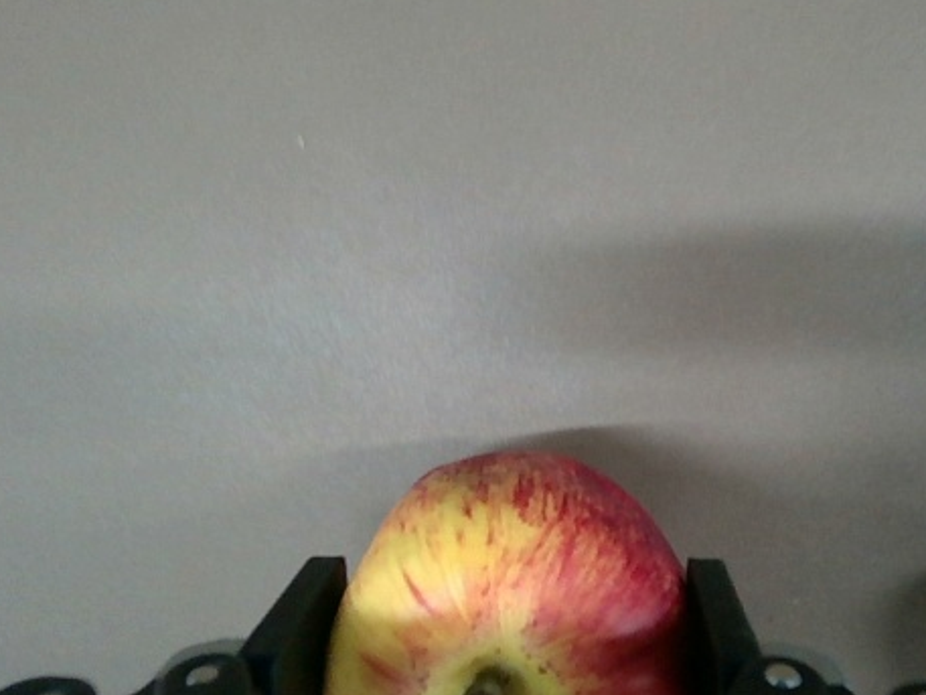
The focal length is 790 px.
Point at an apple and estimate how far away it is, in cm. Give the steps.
Pixel: (505, 653)
Edges: (335, 626), (683, 626)
Apparent size = 683 - 335 = 348 px
Actual size: about 6.0 cm
Distance = focal length * actual size / apparent size = 790 * 6.0 / 348 = 13.6 cm
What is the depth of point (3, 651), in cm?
21.9
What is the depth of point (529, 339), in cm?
19.9
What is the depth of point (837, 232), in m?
0.19
